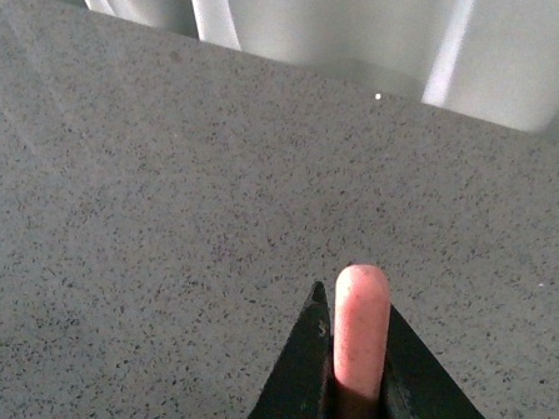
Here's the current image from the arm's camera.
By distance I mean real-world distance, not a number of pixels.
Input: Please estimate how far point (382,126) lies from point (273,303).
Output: 15.5cm
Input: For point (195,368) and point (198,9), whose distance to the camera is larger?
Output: Point (198,9)
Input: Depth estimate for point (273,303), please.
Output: 30.0cm
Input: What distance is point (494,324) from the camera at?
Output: 28.4cm
